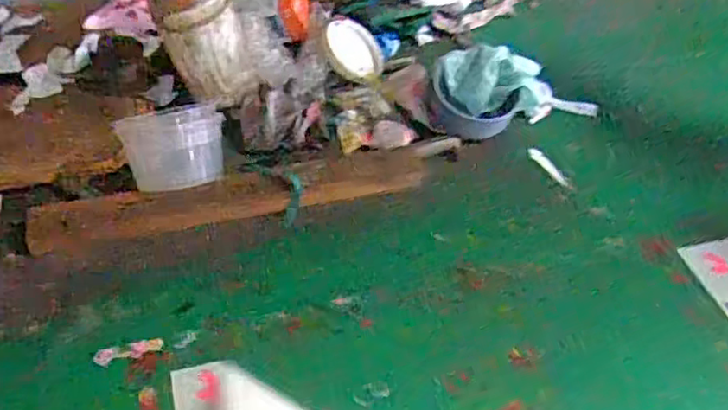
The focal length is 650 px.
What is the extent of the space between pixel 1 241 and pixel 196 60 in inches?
11.72

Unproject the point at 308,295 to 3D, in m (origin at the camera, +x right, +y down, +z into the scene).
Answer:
(-0.058, 0.094, 0.673)

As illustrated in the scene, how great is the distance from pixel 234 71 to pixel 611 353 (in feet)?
1.764

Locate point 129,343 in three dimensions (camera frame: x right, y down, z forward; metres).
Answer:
(-0.225, 0.133, 0.622)

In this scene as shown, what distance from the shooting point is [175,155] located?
0.717 metres

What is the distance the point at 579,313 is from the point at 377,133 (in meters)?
0.314

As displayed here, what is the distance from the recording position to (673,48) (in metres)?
1.012

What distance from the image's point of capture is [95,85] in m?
0.880

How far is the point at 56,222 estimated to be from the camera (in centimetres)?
70.1

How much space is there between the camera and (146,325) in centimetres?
63.8

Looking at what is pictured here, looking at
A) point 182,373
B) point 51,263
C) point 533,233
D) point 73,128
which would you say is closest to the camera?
point 182,373

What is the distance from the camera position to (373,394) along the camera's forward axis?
59.1 centimetres

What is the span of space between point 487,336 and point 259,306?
231mm

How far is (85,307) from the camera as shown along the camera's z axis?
2.124 ft

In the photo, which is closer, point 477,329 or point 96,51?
point 477,329

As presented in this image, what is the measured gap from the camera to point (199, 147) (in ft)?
2.374

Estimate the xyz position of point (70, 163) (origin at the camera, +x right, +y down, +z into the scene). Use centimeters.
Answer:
(-36.0, -5.1, 79.7)

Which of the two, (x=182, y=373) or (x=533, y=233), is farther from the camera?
(x=533, y=233)

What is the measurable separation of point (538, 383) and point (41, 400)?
45.3 centimetres

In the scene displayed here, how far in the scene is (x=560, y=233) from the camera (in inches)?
29.03

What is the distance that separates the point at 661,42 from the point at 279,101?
2.102 feet

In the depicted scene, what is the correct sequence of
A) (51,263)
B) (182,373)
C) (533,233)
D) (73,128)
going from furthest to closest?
(73,128)
(533,233)
(51,263)
(182,373)
